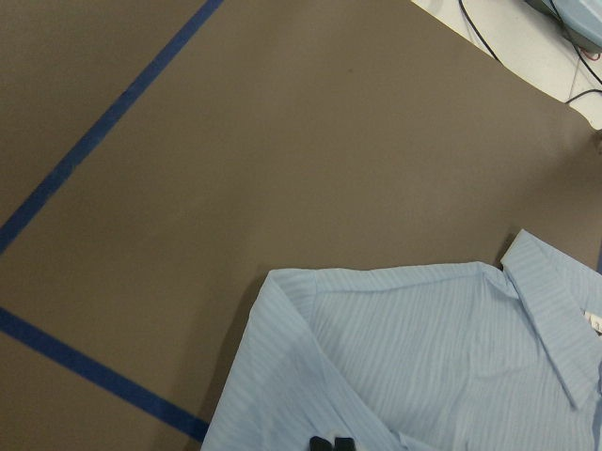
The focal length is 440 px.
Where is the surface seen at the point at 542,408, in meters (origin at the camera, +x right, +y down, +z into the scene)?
(0.175, 0.132, 0.318)

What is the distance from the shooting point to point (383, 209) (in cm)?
33.4

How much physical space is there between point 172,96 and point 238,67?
0.191ft

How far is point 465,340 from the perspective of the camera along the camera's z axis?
0.32 metres

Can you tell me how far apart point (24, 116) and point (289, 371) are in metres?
0.23

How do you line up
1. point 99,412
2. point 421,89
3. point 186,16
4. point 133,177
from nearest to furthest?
point 99,412 < point 133,177 < point 186,16 < point 421,89

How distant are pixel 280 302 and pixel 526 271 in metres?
0.21

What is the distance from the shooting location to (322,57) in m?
0.36

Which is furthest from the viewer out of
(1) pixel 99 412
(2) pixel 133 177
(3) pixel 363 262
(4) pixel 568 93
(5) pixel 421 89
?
(4) pixel 568 93

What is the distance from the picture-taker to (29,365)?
23.1 cm

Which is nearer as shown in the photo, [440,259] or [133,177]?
[133,177]

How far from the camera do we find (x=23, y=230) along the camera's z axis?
0.25m

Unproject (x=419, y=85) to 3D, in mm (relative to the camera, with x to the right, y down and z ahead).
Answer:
(105, -127, 388)

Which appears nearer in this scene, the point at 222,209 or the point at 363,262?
the point at 222,209

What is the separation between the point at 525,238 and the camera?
0.36m

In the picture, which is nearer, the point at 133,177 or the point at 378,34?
the point at 133,177

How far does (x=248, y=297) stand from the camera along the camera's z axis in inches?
11.04

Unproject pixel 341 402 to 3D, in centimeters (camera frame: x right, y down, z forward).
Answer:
(2.5, 11.0, 27.5)

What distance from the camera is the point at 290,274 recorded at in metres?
0.29

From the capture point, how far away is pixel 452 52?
0.41 meters

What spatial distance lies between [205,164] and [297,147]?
71 millimetres

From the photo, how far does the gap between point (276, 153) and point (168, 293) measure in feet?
0.41

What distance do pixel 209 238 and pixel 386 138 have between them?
0.551ft
